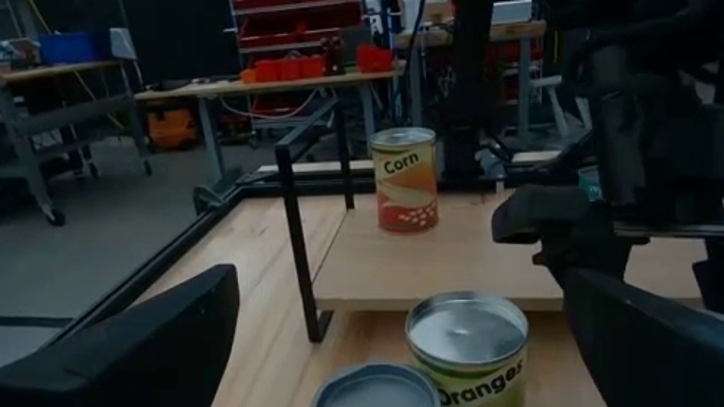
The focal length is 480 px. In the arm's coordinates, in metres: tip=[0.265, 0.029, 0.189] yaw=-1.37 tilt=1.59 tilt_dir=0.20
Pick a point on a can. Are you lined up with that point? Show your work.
Can: pixel (375, 404)
Spot straight below the gripper: below the picture
Gap right in the picture ≈ -0.018 m
Gap up in the picture ≈ 0.101 m
Picture right, in the arm's axes = (cos(yaw), sin(yaw)) = (cos(-1.37), sin(-1.37)) = (0.199, -0.980)
Picture up, in the arm's axes = (-sin(yaw), cos(yaw)) = (0.980, 0.199)
Move = gap right × picture right + gap up × picture up = -0.018 × (0.199, -0.980) + 0.101 × (0.980, 0.199) = (0.095, 0.038) m
Target = tip + move = (0.265, 0.029) + (0.095, 0.038) = (0.360, 0.067) m
Distance to move = √(0.095² + 0.038²) = 0.102 m
Lined up (within 0.02 m)? 0.102 ≥ 0.02, so no
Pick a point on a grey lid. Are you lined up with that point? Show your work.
Grey lid: pixel (466, 325)
Spot straight below the gripper: below the picture
Gap right in the picture ≈ 0.035 m
Gap up in the picture ≈ 0.137 m
Picture right, in the arm's axes = (cos(yaw), sin(yaw)) = (cos(-1.37), sin(-1.37)) = (0.199, -0.980)
Picture up, in the arm's axes = (-sin(yaw), cos(yaw)) = (0.980, 0.199)
Move = gap right × picture right + gap up × picture up = 0.035 × (0.199, -0.980) + 0.137 × (0.980, 0.199) = (0.141, -0.007) m
Target = tip + move = (0.265, 0.029) + (0.141, -0.007) = (0.406, 0.022) m
Distance to move = √(0.141² + (-0.007)²) = 0.141 m
Lined up (within 0.02 m)? 0.141 ≥ 0.02, so no
